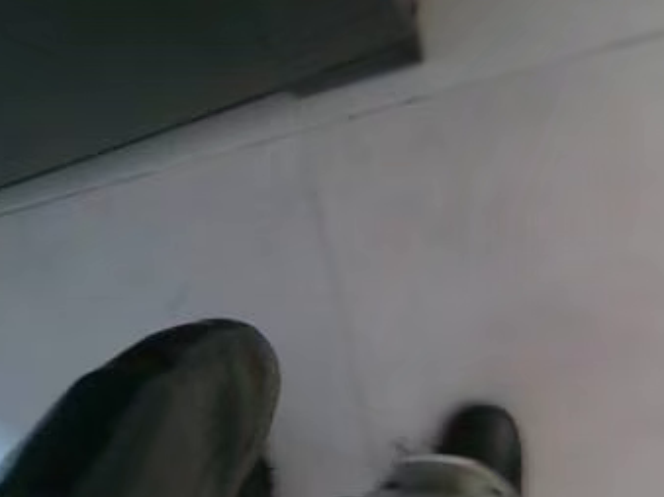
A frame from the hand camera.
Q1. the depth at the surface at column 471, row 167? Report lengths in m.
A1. The depth is 0.607 m.

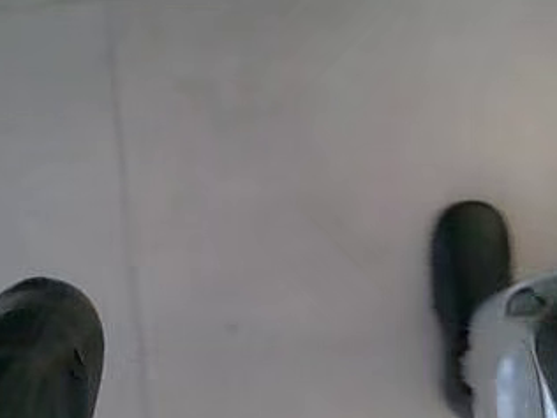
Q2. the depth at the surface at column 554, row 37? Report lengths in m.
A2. The depth is 0.622 m.

